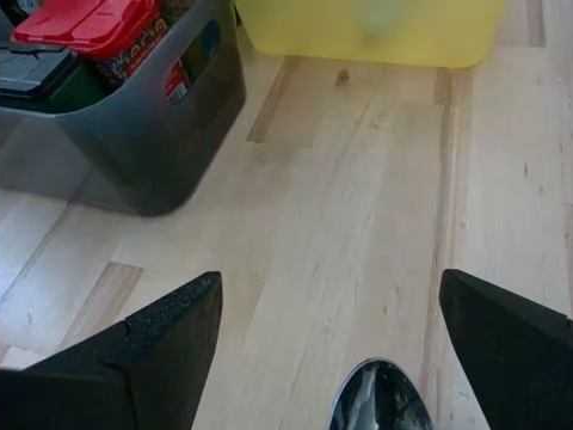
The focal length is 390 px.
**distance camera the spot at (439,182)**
20.1 cm.

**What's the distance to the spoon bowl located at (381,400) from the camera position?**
12.8 cm.

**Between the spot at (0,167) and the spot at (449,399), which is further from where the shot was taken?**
The spot at (0,167).

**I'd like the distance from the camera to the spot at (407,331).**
16.1 cm.

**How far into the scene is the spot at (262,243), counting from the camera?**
19.8 cm.

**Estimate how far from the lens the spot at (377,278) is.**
17.6 cm.

